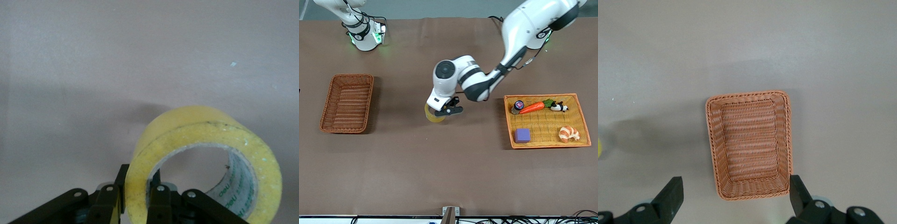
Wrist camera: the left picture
In the real scene, the point at 201,159 and the point at 6,124 are separated by two hundred seventy-eight millimetres, point to point.
In the real scene, the point at 190,193 and the point at 20,117 are separated by two hundred forty-nine millimetres, point to point.
In the real scene, the point at 236,140 and the point at 142,181 are separated by seventy millimetres, point to point.
From the camera's viewpoint, the farther of the point at 6,124 and the point at 236,140 is the point at 6,124.
The point at 20,117 appears at a camera distance of two hundred forty-six millimetres.
The distance from the camera to the point at 190,193 comes out to one hundred eleven millimetres.
From the camera, the point at 39,61 is more distant than the point at 142,181 by one hundred seven millimetres.
In this image, the depth of the point at 201,159 is roughly two hundred sixty-two millimetres.
